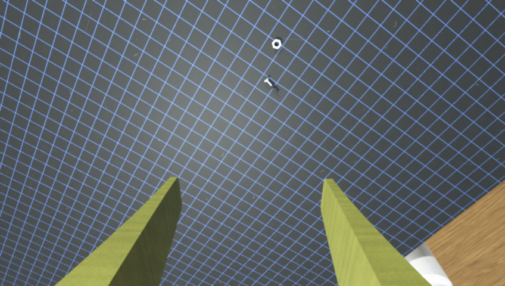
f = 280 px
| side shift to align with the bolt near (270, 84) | right by 0.7 inches |
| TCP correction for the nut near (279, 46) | right by 1.1 inches / up by 1.4 inches |
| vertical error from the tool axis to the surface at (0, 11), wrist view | up by 2.9 inches |
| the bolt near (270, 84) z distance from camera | 14.0 inches |
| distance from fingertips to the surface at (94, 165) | 14.9 inches |
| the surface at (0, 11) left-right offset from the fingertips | left by 12.1 inches |
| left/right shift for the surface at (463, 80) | right by 9.9 inches |
